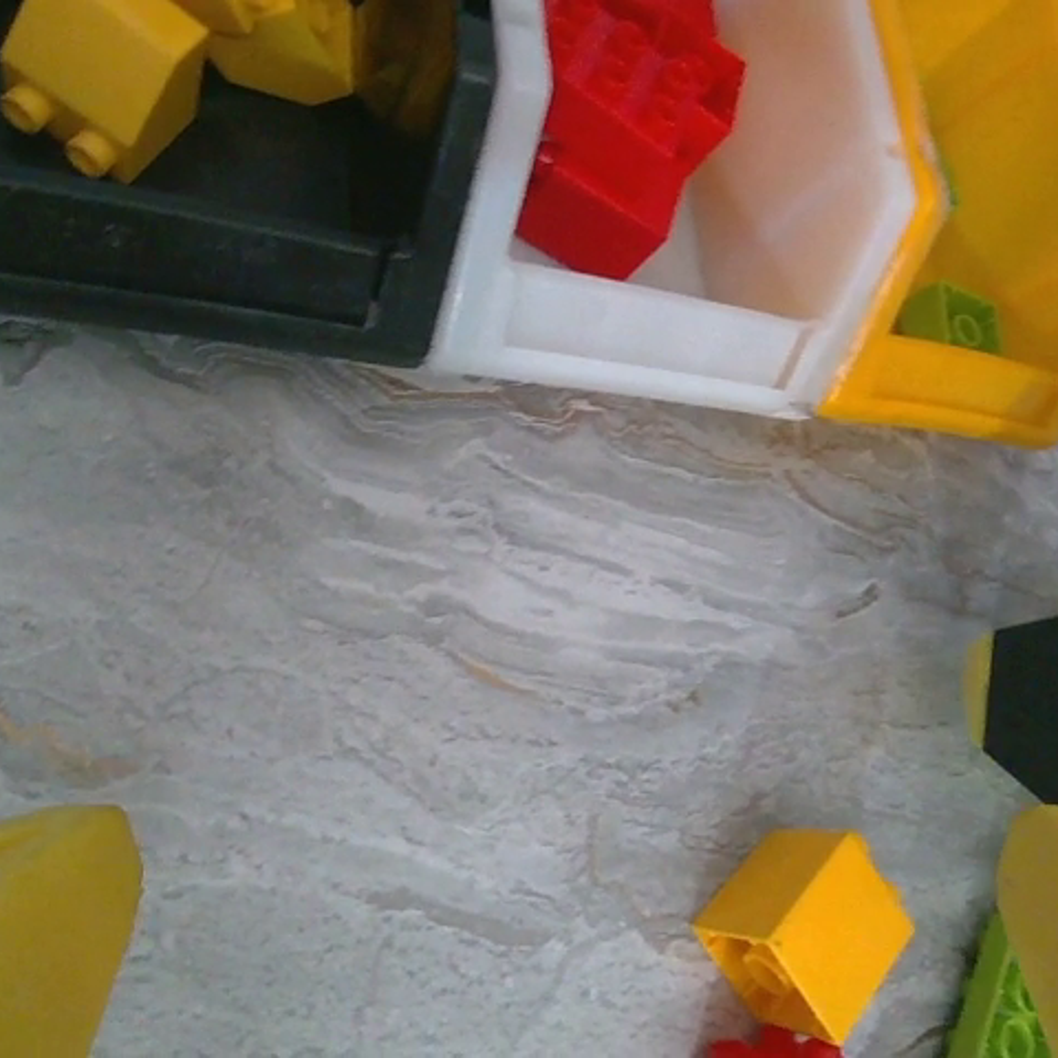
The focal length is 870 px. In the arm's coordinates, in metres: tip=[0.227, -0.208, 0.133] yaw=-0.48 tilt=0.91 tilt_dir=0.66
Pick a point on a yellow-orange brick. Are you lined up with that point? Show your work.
Yellow-orange brick: at (807, 933)
Going straight down, the gripper lands at: (313, 853)
Offset right in the image ≈ 0.112 m
Offset up in the image ≈ -0.018 m
Image right, in the arm's axes = (cos(yaw), sin(yaw)) = (cos(-0.48), sin(-0.48)) = (0.887, -0.462)
Image up, in the arm's axes = (-sin(yaw), cos(yaw)) = (0.462, 0.887)
Move = offset right × image right + offset up × image up = 0.112 × (0.887, -0.462) + (-0.018) × (0.462, 0.887) = (0.091, -0.068) m
Target = tip + move = (0.227, -0.208) + (0.091, -0.068) = (0.318, -0.276) m
Distance to move = √(0.091² + (-0.068)²) = 0.114 m
Lined up (within 0.02 m)? 0.114 ≥ 0.02, so no
